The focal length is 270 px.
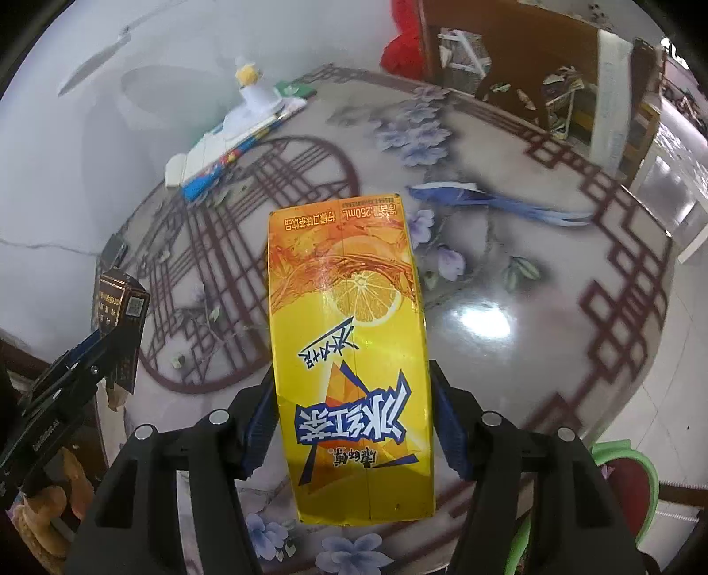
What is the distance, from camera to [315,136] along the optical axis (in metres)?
0.376

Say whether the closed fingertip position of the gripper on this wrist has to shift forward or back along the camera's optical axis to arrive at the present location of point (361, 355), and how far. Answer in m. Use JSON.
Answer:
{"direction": "back", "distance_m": 0.036}

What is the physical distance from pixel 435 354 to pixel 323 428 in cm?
13.6

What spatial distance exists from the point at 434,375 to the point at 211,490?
84mm

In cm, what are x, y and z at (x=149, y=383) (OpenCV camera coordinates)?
(-28.1, 11.5, 28.3)

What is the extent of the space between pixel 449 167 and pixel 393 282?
24.8cm

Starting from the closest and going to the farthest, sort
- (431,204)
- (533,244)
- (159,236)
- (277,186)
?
1. (533,244)
2. (431,204)
3. (277,186)
4. (159,236)

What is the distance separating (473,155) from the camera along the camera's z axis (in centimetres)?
27.2

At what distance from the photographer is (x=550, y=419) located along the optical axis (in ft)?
0.501

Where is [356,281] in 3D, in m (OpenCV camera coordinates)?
(0.001, -0.006, 0.098)

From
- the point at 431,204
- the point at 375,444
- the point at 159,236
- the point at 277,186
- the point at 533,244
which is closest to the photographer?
the point at 375,444

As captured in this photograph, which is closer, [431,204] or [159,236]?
[431,204]

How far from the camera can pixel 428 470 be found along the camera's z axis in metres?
0.081

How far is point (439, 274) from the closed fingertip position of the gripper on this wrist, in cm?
13.5

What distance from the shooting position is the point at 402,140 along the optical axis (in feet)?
1.031

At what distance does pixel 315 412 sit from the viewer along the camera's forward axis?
8.9 centimetres

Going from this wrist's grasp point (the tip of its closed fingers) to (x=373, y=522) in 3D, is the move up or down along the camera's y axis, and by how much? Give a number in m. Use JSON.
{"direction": "down", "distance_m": 0.047}

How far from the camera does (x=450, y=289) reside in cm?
21.9

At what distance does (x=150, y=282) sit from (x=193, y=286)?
0.138 m

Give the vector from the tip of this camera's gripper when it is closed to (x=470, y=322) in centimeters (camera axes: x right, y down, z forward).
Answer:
(9.2, -1.8, 7.4)

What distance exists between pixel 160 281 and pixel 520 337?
0.476m

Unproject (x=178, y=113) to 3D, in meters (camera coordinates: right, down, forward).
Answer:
(-0.447, -0.476, 0.463)

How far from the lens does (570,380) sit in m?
0.158

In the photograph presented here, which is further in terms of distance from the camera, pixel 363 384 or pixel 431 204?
pixel 431 204

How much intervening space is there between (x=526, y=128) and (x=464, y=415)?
1.292ft

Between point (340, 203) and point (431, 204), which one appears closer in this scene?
point (340, 203)

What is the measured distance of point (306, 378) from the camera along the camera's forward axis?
9.3 centimetres
